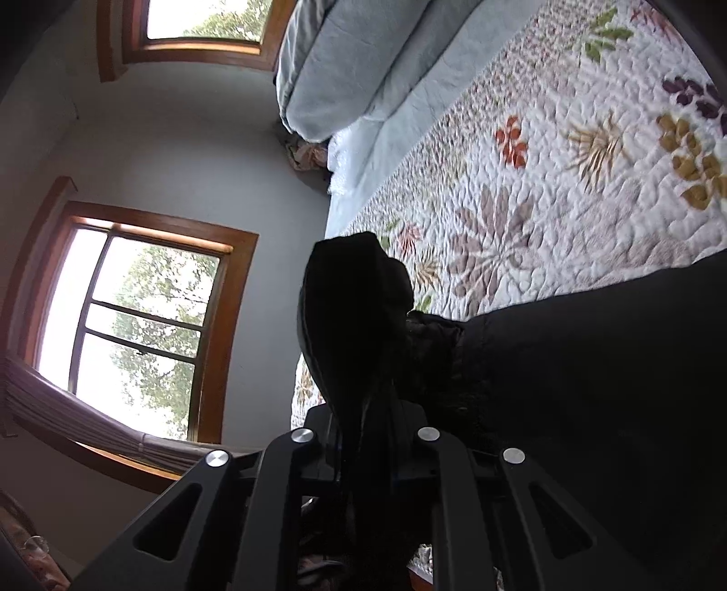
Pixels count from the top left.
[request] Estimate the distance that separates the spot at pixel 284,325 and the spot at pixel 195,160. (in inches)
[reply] 60.4 inches
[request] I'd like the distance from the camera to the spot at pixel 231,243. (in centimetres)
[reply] 169.1 centimetres
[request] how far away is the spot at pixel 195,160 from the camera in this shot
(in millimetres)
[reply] 1690 millimetres
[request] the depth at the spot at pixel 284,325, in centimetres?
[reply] 172.0 centimetres
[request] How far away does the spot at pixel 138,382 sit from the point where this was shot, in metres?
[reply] 1.319 metres
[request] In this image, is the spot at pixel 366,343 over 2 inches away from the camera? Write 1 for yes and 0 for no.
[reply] 1
